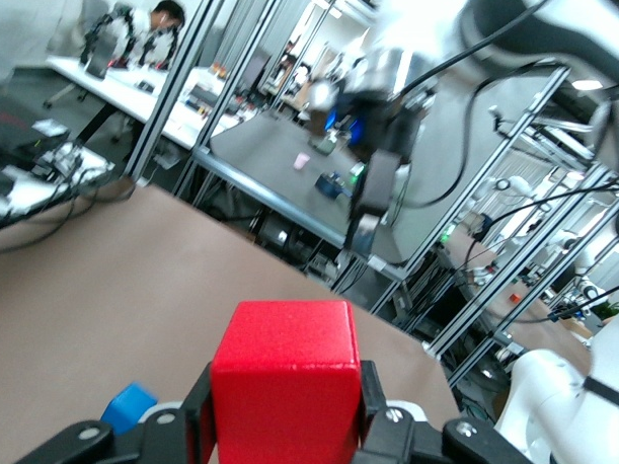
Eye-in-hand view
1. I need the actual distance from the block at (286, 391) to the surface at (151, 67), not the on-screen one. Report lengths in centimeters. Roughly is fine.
About 249 cm
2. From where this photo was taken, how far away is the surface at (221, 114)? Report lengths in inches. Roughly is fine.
About 63 in
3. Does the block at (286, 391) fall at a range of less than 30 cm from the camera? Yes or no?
Yes
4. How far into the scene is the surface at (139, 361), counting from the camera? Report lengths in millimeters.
About 658 mm
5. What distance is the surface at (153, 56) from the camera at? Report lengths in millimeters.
About 2233 mm
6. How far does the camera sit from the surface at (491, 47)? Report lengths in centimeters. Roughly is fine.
About 39 cm
